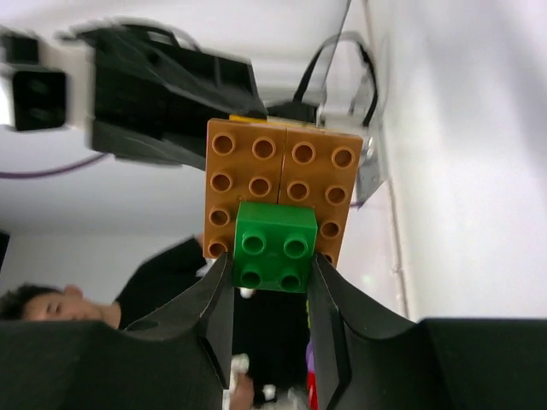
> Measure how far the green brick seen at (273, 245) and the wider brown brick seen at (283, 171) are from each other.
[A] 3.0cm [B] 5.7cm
[A] 3.0cm
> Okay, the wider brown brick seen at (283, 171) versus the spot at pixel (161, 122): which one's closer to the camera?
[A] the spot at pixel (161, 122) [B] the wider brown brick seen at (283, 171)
[B] the wider brown brick seen at (283, 171)
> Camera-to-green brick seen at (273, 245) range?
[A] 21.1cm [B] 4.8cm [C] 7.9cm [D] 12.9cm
[D] 12.9cm
